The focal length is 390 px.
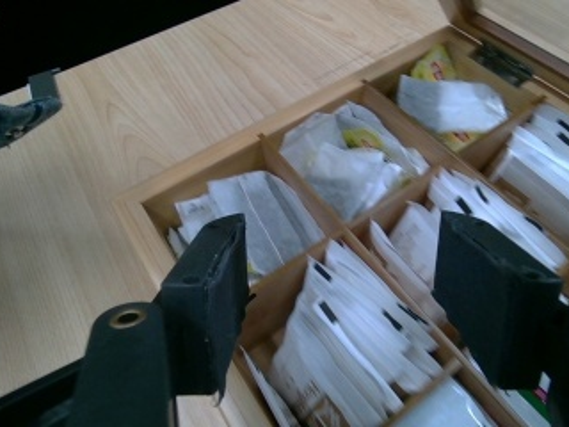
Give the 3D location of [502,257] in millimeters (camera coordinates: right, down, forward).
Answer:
(42, 8, 71)

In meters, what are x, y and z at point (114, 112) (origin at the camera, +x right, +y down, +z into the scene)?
(-0.141, -0.084, 0.331)

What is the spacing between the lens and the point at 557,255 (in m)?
0.15

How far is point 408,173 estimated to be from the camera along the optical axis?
0.19 metres

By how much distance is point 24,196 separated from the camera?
292 millimetres

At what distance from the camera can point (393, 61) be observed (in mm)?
224

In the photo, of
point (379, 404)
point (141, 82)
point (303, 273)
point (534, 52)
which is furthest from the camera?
point (141, 82)

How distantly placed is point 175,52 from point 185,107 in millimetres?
78

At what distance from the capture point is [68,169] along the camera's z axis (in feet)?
0.99

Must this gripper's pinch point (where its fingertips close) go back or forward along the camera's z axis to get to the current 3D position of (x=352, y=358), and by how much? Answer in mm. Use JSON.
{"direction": "forward", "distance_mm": 32}

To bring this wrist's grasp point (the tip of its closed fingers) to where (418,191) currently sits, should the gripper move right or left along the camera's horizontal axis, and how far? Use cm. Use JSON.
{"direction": "right", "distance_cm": 4.7}

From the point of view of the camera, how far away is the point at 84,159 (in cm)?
30.6

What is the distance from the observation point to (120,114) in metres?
0.33

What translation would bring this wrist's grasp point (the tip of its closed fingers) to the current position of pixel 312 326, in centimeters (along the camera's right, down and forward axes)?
(-0.6, 3.8, 4.0)

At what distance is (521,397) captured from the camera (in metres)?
0.13

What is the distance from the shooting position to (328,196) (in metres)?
0.20

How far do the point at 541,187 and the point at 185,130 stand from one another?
0.25 meters

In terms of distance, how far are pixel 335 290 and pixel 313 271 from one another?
0.040 ft

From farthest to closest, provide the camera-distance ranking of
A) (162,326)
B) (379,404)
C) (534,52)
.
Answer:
(534,52) > (379,404) > (162,326)

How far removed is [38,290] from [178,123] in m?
0.15

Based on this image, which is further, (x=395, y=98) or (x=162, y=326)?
(x=395, y=98)

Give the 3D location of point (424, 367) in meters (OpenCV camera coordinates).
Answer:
(0.051, 0.056, 0.137)

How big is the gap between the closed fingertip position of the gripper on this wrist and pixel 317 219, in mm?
71

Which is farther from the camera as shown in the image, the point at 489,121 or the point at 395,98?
the point at 395,98

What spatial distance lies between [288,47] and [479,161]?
229 millimetres

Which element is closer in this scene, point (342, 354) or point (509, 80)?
point (342, 354)

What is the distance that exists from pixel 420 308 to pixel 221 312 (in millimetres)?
95
